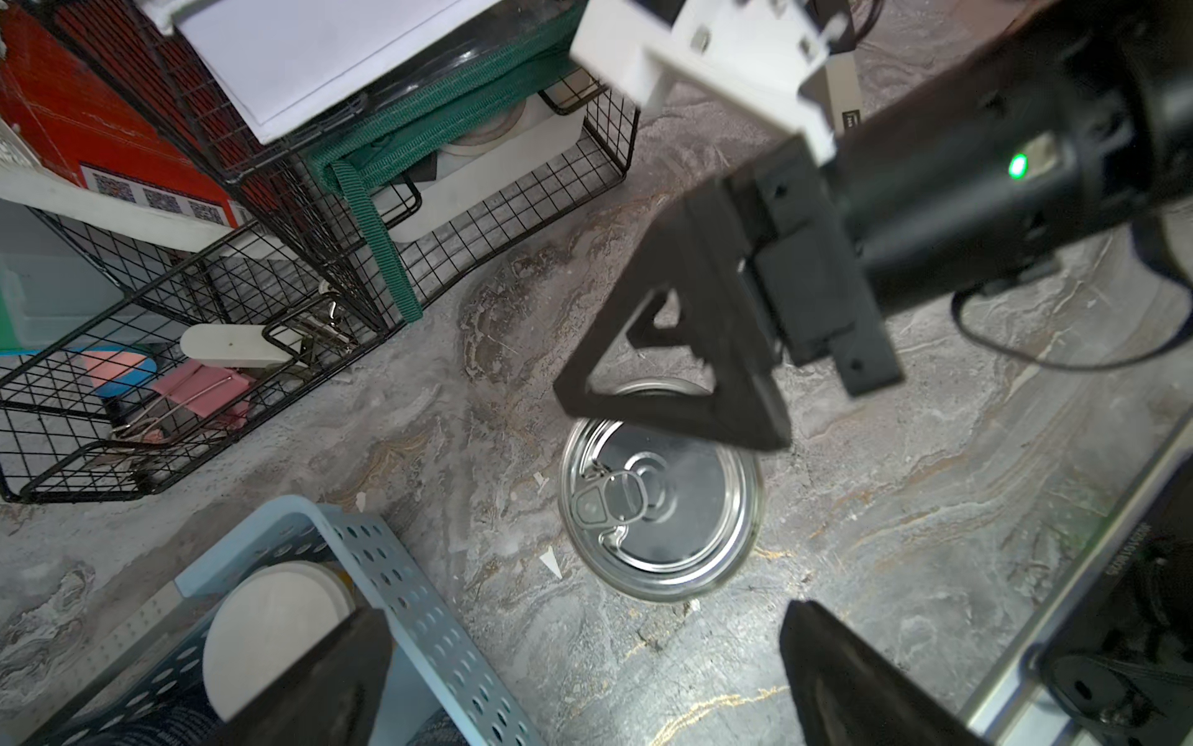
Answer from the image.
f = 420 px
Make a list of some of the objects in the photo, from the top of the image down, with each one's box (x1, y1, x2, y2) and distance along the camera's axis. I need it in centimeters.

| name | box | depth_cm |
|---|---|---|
| white paper | [176, 0, 496, 143] | 14.3 |
| green zipper pouch | [305, 2, 584, 323] | 19.8 |
| blue plastic basket | [0, 495, 542, 746] | 18.9 |
| white round lid container | [203, 561, 354, 721] | 18.7 |

